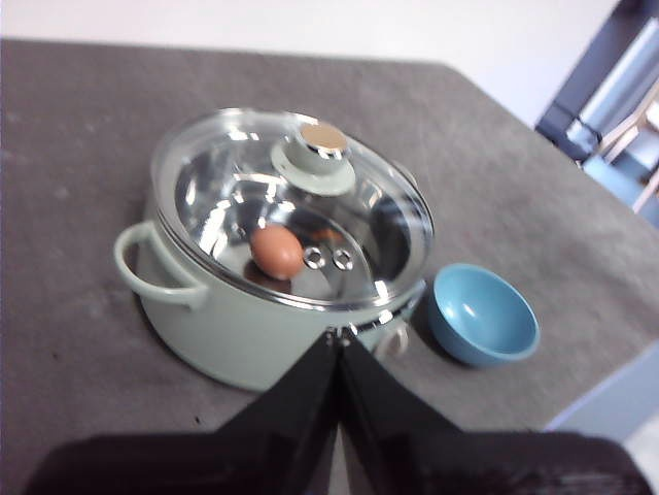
* **shallower of the brown egg seen at x=276, y=252 and the blue plate seen at x=482, y=315:** the brown egg
* **gripper opening for the blue plate seen at x=482, y=315:** 4.5 inches
